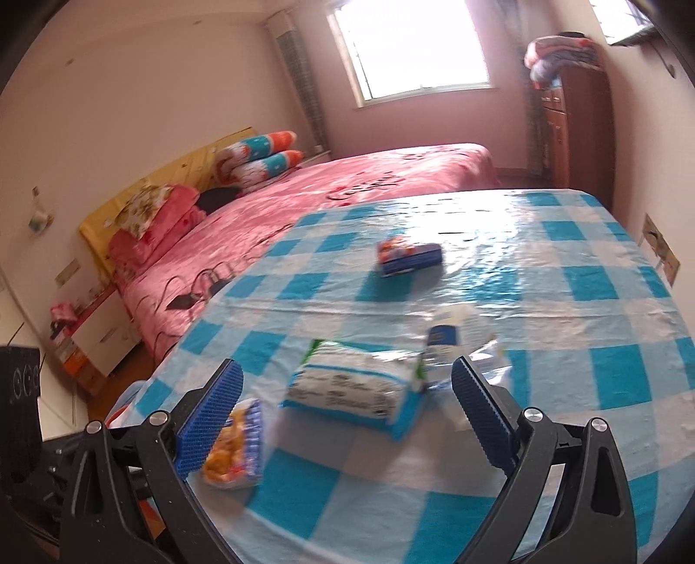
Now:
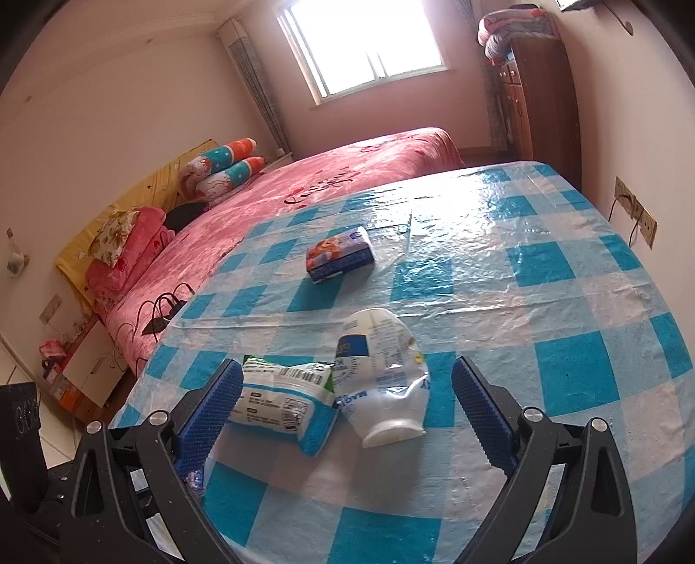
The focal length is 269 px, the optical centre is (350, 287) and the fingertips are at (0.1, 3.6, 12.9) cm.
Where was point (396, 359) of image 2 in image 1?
[482, 351]
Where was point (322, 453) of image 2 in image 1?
[407, 438]
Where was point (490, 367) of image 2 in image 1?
[555, 365]
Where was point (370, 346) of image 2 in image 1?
[459, 337]
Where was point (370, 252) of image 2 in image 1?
[440, 254]
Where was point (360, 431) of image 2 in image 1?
[452, 415]
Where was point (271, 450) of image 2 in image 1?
[347, 436]
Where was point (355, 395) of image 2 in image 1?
[448, 381]
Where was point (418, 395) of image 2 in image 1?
[505, 383]
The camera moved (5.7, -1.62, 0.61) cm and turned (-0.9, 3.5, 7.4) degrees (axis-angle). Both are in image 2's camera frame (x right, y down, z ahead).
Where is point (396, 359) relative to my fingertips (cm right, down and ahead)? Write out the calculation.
Same point in image 1: (482, 351)
Lens distortion: too large to triangulate
Depth ~ 16.7 cm
Right of the camera ~ 3.0 cm
Down from the camera ~ 4.6 cm
From the fingertips = (right, down, depth) - fingertips = (3.0, 4.6, 16.7) - (0.1, 3.6, 12.9) = (2.9, 1.0, 3.8) cm
Is that point where the fingertips would close? no
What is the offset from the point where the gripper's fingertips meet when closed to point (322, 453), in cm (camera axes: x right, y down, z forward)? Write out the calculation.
Same point in image 1: (407, 438)
Lens distortion: too large to triangulate
Depth ~ 14.9 cm
Right of the camera ~ -1.8 cm
Down from the camera ~ 10.8 cm
From the fingertips = (right, down, depth) - fingertips = (-1.8, 10.8, 14.9) - (0.1, 3.6, 12.9) = (-1.9, 7.2, 2.0) cm
Is that point where the fingertips would close? no
